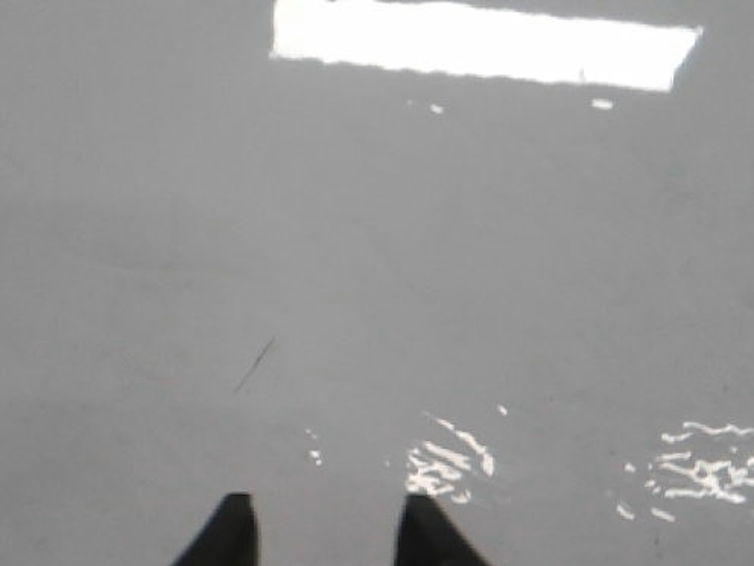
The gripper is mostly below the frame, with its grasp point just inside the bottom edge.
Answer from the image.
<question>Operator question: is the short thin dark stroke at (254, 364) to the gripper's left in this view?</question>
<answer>Yes.</answer>
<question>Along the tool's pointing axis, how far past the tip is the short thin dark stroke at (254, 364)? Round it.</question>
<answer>Estimated 0.08 m.</answer>
